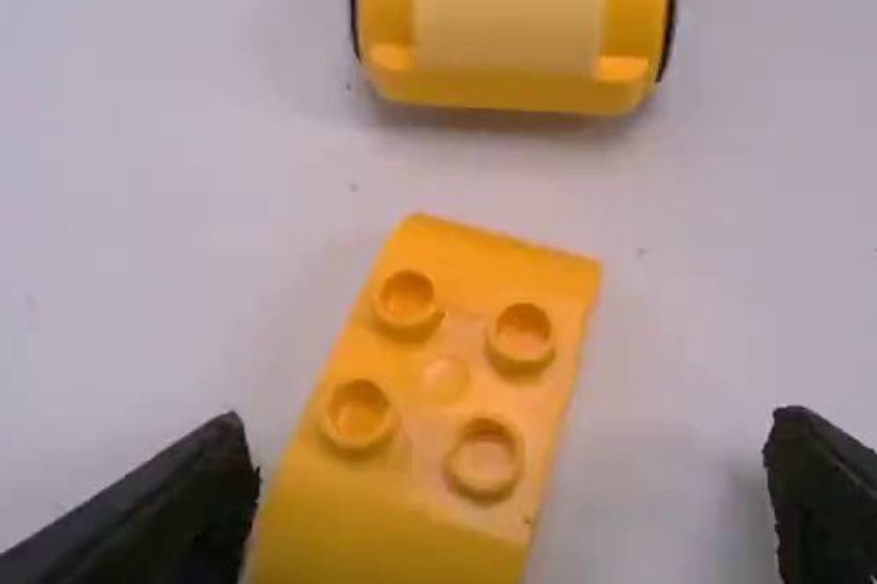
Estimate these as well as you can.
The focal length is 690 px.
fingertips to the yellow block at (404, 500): 19 millimetres
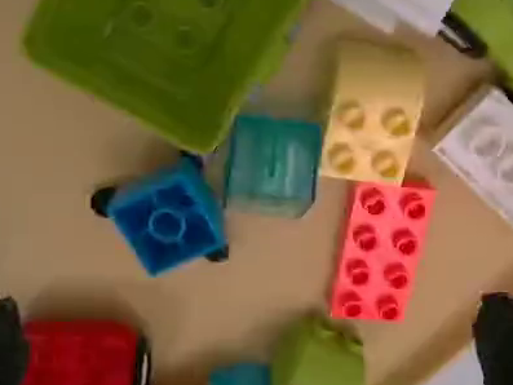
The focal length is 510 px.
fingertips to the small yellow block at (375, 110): 107 millimetres
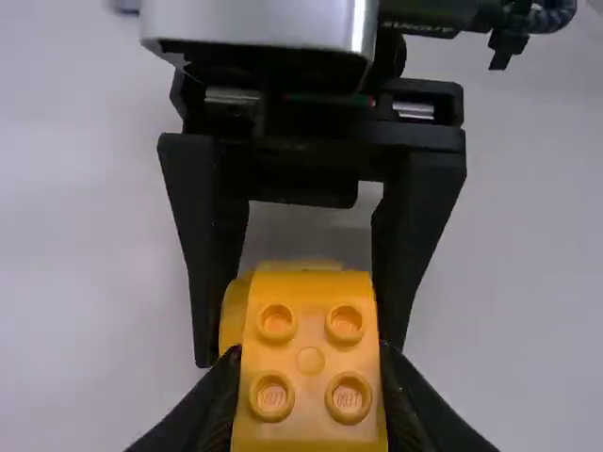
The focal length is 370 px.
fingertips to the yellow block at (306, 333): 13 millimetres
